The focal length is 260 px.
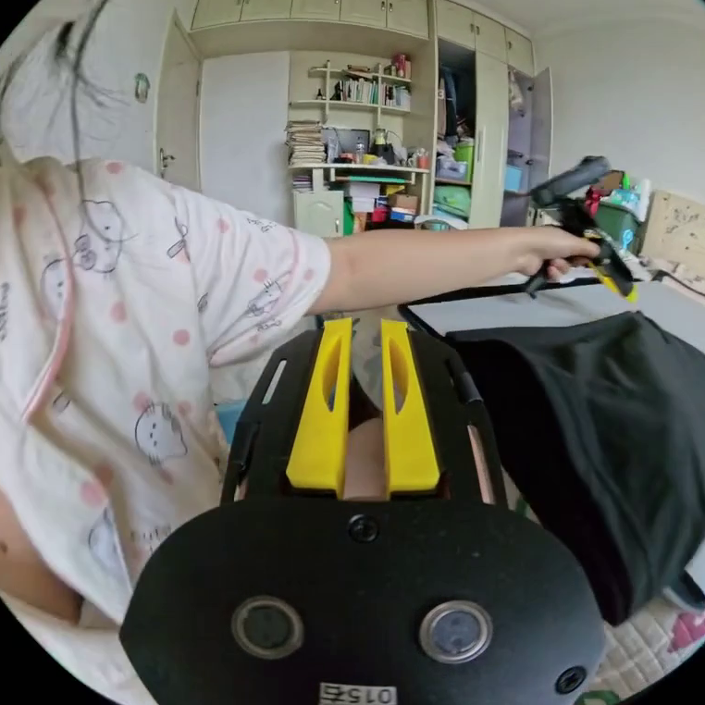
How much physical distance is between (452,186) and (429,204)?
436mm

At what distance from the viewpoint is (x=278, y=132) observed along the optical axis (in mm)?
2173

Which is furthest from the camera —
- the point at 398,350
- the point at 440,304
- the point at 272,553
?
the point at 440,304

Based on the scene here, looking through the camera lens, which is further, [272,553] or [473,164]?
[473,164]

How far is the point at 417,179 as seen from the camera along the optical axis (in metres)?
2.34

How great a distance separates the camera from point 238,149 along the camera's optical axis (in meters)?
2.19

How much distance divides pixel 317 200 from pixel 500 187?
6.973ft

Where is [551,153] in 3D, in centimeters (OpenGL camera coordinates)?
(231.4, 225.3, -188.7)

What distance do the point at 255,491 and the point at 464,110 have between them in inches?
138.16

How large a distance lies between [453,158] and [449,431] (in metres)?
3.28

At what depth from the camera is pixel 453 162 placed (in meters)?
2.21

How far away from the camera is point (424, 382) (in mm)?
85

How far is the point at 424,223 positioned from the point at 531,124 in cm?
222.0

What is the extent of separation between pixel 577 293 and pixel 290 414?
0.66 meters

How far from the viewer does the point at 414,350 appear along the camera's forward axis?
0.10m

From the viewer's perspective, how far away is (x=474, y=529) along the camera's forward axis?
4.5cm

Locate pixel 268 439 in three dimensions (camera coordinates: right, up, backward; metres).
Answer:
(-0.024, -0.025, -0.071)

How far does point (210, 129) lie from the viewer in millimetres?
1985

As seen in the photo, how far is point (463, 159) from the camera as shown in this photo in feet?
7.32

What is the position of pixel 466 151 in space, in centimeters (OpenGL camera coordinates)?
(125.9, 220.2, -217.0)

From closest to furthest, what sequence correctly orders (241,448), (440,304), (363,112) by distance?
1. (241,448)
2. (440,304)
3. (363,112)

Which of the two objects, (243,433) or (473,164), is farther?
(473,164)
